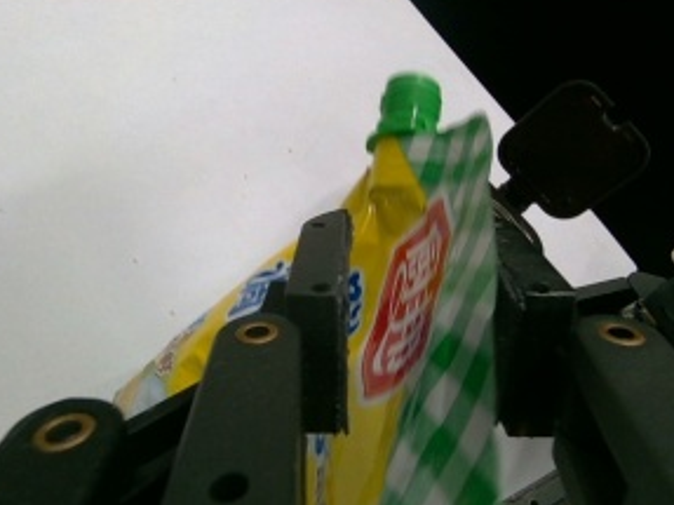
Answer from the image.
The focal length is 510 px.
I'd like to know which is nearer the camera: the surface at column 625, row 179 or the green screw cap at column 409, row 104.
Answer:
green screw cap at column 409, row 104
I'd like to know which is nearer the camera: the surface at column 64, row 231 or the surface at column 520, row 426.
Answer:
surface at column 520, row 426
I'd like to know which is nearer the camera: the surface at column 90, row 163 or the surface at column 322, row 172.
Answer:
surface at column 90, row 163
I'd like to know which is nearer the camera: the surface at column 433, row 92 or the surface at column 585, row 184.
Answer:
surface at column 433, row 92
